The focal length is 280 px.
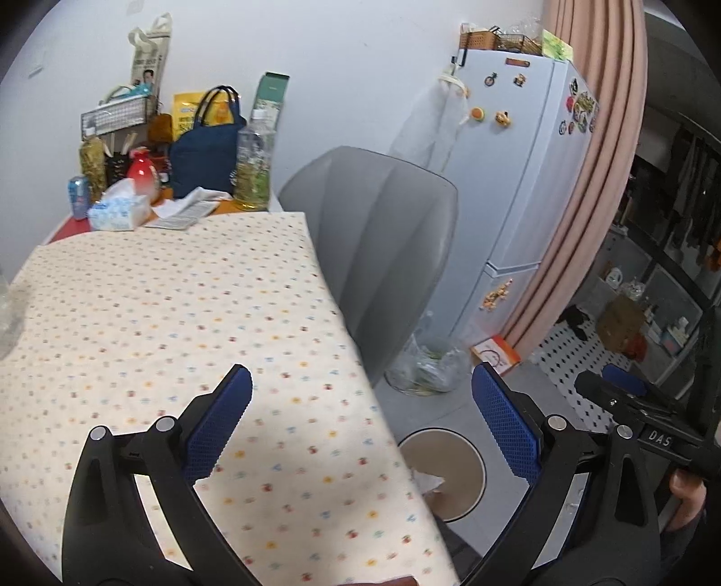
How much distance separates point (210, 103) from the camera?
551mm

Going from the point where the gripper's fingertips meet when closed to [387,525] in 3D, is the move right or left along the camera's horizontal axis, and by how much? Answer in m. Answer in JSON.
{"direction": "right", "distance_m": 0.023}

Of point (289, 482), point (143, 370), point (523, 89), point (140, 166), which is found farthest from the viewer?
point (523, 89)

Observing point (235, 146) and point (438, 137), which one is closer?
point (235, 146)

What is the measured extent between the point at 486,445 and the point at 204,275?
1208 mm

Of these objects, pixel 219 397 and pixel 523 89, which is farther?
pixel 523 89

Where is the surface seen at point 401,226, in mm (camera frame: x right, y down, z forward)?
(94, -141, 607)

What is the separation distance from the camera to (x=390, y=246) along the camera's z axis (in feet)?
2.063

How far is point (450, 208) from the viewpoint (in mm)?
540

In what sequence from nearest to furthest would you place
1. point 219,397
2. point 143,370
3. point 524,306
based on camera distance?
point 219,397 < point 143,370 < point 524,306

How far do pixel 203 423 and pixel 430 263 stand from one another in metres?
0.499

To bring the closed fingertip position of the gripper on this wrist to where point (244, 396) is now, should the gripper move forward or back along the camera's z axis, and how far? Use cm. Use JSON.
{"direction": "back", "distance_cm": 2.9}

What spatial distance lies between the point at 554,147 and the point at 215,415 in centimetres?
108.2

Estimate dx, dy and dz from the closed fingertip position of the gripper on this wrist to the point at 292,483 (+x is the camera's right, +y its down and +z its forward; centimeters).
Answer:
(-5.7, 13.0, 5.8)

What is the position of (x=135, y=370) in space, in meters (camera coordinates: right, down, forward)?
(-0.248, 0.090, 0.222)

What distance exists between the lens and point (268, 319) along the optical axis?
33.8 centimetres

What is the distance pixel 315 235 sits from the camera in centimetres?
72.2

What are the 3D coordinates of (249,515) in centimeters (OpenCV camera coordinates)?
(-8.9, 18.3, 15.4)

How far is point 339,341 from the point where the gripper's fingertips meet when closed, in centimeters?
20.8

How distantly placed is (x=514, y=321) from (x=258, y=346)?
1.427 metres

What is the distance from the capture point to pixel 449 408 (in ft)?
3.630

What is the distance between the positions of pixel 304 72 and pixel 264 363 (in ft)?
3.158

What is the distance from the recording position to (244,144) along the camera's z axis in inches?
19.62

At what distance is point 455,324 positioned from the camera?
3.854 ft

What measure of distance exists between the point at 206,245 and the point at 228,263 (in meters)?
0.075

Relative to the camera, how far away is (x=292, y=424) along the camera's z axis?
0.235 m

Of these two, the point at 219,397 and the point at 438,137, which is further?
the point at 438,137
